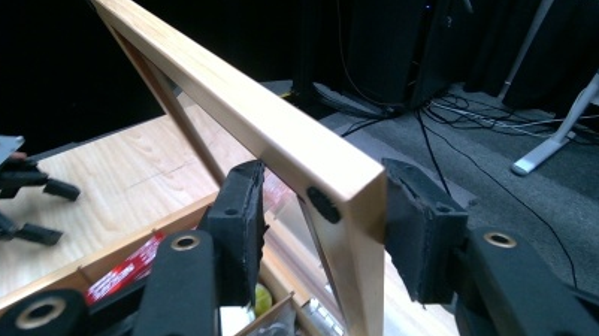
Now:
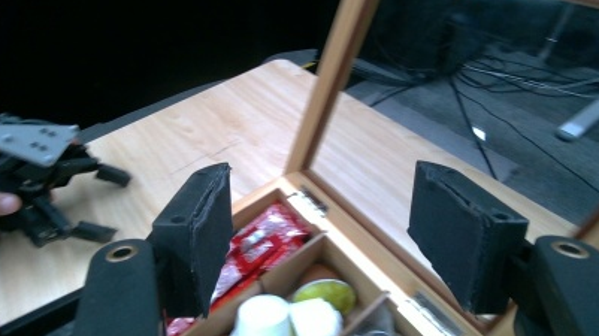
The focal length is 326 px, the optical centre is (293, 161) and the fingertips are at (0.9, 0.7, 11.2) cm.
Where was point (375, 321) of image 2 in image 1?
[280, 317]
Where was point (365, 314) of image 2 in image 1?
[271, 310]
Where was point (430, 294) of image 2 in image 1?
[321, 298]
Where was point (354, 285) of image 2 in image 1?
[271, 290]
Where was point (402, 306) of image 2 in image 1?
[303, 306]
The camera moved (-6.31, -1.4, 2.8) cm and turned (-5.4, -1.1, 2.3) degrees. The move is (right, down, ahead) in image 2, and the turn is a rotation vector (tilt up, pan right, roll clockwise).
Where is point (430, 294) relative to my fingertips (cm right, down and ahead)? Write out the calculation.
Match in image 1: (321, 298)
Lens distortion: small
Corrected for the turn = (321, 298) rotated by (5.4, 1.1, -2.3) degrees = (331, 262)
Disparity in x = 331 - 430 = -99 px
Pixels from centre = 331 - 293 = 38 px
Depth = (focal length * move right - pixels from centre * move ahead) / disparity = (326 * (-6.31) - 38 * 2.8) / (-99) = (-2057.06 - 106.4) / (-99) = -2163.46 / (-99) = 21.9 cm
Right of the camera ~ 9.3 cm
Down from the camera ~ 9.1 cm
Offset = (right, down, depth) - fingertips = (9.3, 9.1, 21.9) - (0.9, 0.7, 11.2) = (8.4, 8.4, 10.7) cm
Between the fingers? no
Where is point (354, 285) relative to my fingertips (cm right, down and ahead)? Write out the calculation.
Match in image 1: (271, 290)
Lens distortion: small
Corrected for the turn = (271, 290) rotated by (5.4, 1.1, -2.3) degrees = (282, 256)
Disparity in x = 282 - 354 = -72 px
Pixels from centre = 282 - 293 = -11 px
Depth = (focal length * move right - pixels from centre * move ahead) / disparity = (326 * (-6.31) - (-11) * 2.8) / (-72) = (-2057.06 - (-30.8)) / (-72) = -2026.26 / (-72) = 28.1 cm
Right of the camera ~ 5.3 cm
Down from the camera ~ 10.9 cm
Offset = (right, down, depth) - fingertips = (5.3, 10.9, 28.1) - (0.9, 0.7, 11.2) = (4.4, 10.2, 16.9) cm
Between the fingers? no
